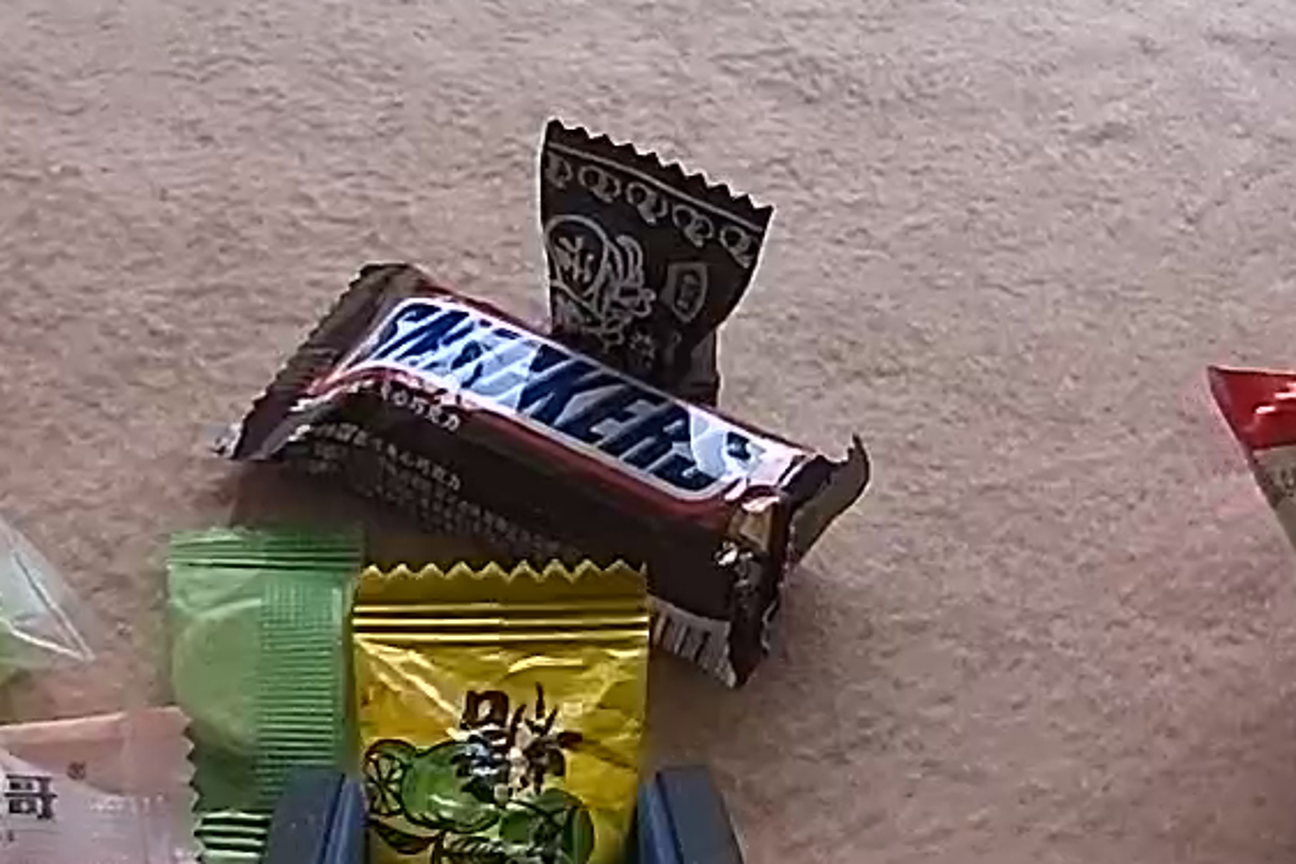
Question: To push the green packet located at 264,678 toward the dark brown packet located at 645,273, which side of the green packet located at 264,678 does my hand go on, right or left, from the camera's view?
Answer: left

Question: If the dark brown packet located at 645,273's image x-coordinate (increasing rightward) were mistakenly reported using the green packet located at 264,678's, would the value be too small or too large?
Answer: too small

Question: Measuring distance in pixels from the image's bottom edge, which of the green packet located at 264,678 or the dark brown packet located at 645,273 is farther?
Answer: the dark brown packet

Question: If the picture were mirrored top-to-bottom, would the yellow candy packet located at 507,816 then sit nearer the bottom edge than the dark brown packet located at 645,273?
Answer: no

